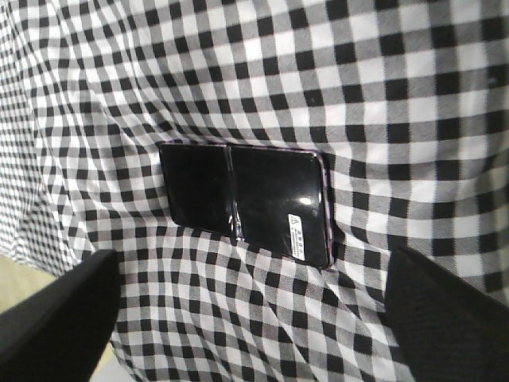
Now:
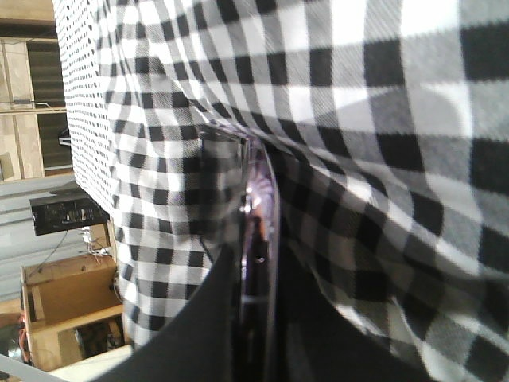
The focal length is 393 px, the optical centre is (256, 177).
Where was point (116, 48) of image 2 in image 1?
[54, 96]
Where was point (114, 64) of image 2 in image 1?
[50, 107]
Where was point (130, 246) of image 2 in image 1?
[89, 233]
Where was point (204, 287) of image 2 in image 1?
on the gripper
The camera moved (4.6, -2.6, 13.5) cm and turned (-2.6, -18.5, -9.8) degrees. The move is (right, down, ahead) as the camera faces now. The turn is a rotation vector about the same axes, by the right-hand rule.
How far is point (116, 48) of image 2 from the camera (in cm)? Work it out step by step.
In image 1: (54, 96)
Lens distortion: small
With the camera's turn undone = (54, 96) rotated by (2.6, 18.5, 9.8) degrees = (210, 66)
Disparity in x = 210 - 116 = 94 px
Pixels from centre = 210 - 256 = -46 px
Depth = (focal length · move right - pixels from centre · move ahead) / disparity = (393 · 4.6 - (-46) · 13.5) / 94 = (1807.8 - (-621)) / 94 = 2428.8 / 94 = 25.8 cm
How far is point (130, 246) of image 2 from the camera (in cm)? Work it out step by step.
In image 1: (89, 233)
Lens distortion: small
With the camera's turn undone = (89, 233) rotated by (2.6, 18.5, 9.8) degrees = (220, 195)
Disparity in x = 220 - 130 = 90 px
Pixels from centre = 220 - 256 = -36 px
Depth = (focal length · move right - pixels from centre · move ahead) / disparity = (393 · 4.6 - (-36) · 13.5) / 90 = (1807.8 - (-486)) / 90 = 2293.8 / 90 = 25.5 cm
